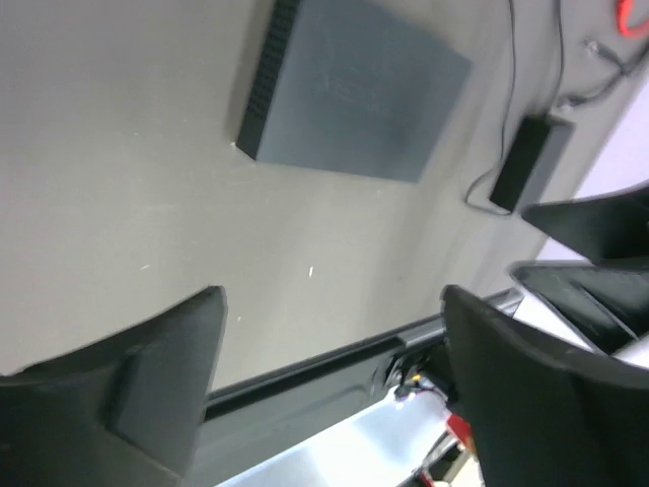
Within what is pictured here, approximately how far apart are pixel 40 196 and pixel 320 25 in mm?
163

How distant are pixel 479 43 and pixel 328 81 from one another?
175 millimetres

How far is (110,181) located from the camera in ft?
0.669

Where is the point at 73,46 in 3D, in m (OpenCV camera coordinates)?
(-0.109, -0.084, 0.167)

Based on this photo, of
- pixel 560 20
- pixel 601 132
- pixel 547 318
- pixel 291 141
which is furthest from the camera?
pixel 547 318

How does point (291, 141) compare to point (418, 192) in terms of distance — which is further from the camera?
point (418, 192)

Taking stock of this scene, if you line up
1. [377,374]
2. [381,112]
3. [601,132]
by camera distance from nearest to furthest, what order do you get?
1. [381,112]
2. [377,374]
3. [601,132]

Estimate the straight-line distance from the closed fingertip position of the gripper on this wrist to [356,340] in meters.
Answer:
0.331

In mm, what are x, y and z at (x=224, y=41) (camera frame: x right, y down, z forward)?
(-54, -105, 203)

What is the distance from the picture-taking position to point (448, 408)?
22.31 inches

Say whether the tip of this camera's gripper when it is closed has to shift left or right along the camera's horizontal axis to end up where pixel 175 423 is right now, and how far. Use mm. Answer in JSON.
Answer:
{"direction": "left", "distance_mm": 42}

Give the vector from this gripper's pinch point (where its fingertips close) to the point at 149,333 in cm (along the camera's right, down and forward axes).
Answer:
(-4.5, 0.3, -5.2)

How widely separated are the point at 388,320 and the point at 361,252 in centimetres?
14.8

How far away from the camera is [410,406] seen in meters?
0.710

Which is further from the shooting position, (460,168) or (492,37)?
(460,168)

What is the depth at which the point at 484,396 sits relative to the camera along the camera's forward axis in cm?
10.7

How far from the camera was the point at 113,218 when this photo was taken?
0.215 meters

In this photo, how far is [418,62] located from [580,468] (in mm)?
250

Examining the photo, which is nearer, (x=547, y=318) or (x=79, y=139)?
(x=79, y=139)

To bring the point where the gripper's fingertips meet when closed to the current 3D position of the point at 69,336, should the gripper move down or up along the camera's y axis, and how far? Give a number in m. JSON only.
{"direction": "down", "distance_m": 0.036}

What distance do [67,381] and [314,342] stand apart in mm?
357

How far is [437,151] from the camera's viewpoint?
1.206 ft

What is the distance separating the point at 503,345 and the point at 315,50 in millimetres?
179

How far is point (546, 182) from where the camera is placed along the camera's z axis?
470 millimetres

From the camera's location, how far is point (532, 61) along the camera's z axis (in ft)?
1.267

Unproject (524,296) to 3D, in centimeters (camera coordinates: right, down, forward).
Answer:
(40.4, 10.9, 81.5)

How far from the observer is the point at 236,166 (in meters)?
0.246
